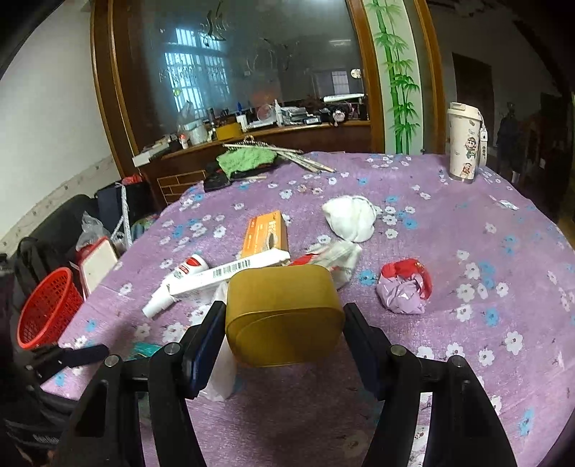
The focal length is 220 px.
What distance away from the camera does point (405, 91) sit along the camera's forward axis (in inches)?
24.49

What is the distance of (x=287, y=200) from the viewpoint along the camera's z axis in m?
0.392

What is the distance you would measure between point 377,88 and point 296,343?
815mm

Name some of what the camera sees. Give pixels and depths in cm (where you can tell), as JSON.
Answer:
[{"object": "green cloth", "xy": [248, 158], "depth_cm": 52.0}, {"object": "yellow-brown oval tin", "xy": [284, 316], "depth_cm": 9.7}, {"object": "crumpled purple-red wrapper", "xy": [404, 285], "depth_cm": 17.6}, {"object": "white tumbler", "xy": [465, 143]}, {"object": "purple floral tablecloth", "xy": [467, 230], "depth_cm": 24.4}, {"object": "red mesh basket", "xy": [48, 309]}]

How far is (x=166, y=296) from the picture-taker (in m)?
0.223

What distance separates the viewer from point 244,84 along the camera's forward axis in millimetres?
775

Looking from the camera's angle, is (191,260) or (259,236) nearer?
(191,260)

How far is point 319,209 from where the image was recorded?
0.351 meters

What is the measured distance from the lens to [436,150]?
62.4 cm

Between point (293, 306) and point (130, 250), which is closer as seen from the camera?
point (293, 306)

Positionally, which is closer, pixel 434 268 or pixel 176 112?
pixel 434 268

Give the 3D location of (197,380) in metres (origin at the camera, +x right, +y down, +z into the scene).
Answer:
(-0.030, 0.046, 0.062)

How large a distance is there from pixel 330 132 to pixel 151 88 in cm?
112.6

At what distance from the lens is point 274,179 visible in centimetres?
48.6

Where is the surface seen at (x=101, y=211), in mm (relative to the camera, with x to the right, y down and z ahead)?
(-995, -199, 888)

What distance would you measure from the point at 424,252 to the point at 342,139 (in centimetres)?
60.9

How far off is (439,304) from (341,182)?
1.046 ft

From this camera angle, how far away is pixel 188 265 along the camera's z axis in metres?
0.246
